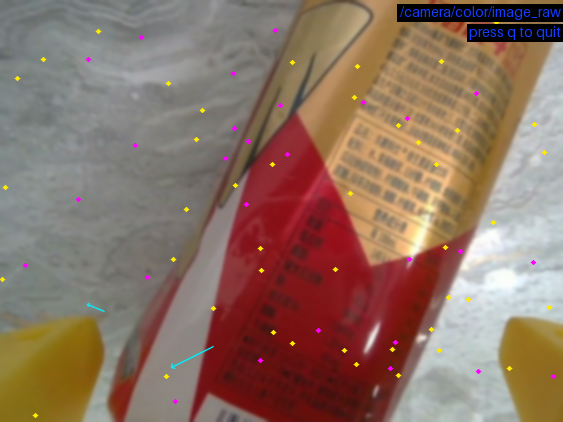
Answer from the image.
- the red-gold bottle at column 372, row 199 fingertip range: 1.5 inches.
